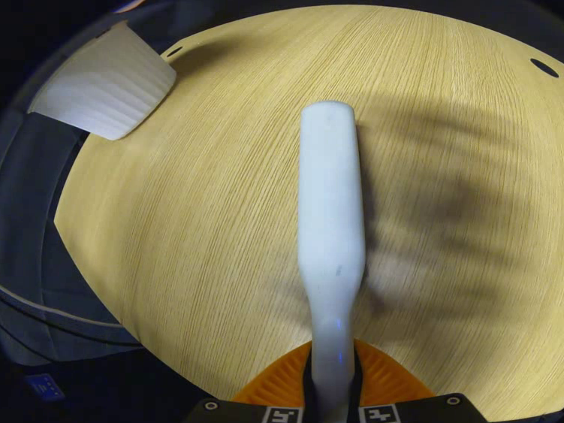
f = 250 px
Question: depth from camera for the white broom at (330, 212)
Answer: ~11.2 centimeters

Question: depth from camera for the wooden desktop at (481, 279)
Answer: ~11.2 centimeters

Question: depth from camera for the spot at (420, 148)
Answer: ~14.6 centimeters

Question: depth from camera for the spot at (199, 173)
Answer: ~20.3 centimeters

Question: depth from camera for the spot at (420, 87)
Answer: ~15.5 centimeters

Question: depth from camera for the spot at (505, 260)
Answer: ~10.7 centimeters

